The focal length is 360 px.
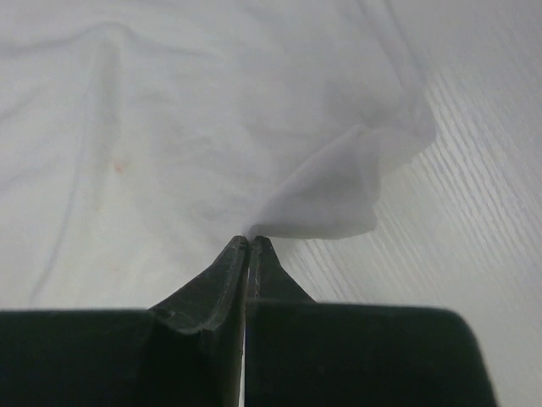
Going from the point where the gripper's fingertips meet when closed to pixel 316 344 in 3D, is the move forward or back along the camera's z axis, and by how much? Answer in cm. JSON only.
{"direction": "back", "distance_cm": 11.7}

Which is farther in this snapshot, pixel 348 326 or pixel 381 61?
pixel 381 61

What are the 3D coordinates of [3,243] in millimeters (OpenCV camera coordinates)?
(-208, 31, 274)

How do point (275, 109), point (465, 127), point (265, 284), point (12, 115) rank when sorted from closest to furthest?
1. point (265, 284)
2. point (465, 127)
3. point (275, 109)
4. point (12, 115)

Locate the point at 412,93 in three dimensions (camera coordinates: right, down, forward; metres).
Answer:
(0.065, -0.050, 0.167)

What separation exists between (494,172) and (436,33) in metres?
0.067

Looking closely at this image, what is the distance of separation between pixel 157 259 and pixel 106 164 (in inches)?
2.69

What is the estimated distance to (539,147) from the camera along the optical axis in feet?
0.521

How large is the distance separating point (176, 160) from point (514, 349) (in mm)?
204

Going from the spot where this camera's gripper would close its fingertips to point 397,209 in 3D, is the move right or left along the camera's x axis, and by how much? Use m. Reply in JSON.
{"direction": "right", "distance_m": 0.073}

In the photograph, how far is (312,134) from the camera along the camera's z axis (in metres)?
0.185

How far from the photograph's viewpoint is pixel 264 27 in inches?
7.03

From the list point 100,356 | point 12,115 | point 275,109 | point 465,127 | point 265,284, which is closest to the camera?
point 100,356

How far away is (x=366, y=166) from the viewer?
0.181 m

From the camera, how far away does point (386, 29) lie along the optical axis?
0.537ft

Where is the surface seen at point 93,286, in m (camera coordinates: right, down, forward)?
(-0.128, 0.059, 0.257)

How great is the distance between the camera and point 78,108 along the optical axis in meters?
0.222

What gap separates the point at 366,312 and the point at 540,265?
18.0 cm

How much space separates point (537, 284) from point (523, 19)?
0.386 feet

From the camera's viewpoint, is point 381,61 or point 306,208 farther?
point 306,208

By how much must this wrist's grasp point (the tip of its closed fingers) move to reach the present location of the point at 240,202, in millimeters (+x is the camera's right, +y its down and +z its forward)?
(-7, -18, 57)

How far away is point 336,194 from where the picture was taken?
0.187 m

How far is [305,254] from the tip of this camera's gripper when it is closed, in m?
0.063

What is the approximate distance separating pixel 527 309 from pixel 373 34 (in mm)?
149

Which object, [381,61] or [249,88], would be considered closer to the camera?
[381,61]

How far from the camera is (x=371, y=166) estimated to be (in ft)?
0.593

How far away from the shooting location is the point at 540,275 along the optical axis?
171 millimetres
